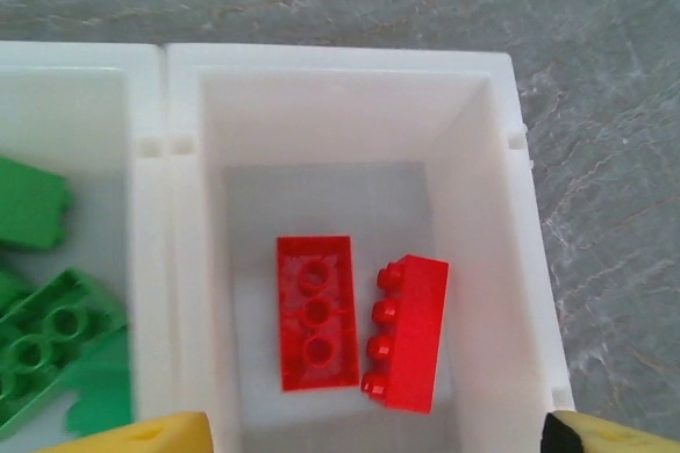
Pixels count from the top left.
**Question:** Suppose the picture is spun 180°: on which side of the red plastic brick at (319, 343) does the green plastic brick at (35, 196) land, right or left?
**Answer:** right

**Question:** Should someone who says the green plastic brick at (35, 196) appears right of the gripper in the wrist camera view be corrected?
**Answer:** yes

**Question:** Turn the image a quarter turn counterclockwise. Which of the red plastic brick at (319, 343) or the green plastic brick at (35, 196) would then be further left?
**Answer:** the green plastic brick

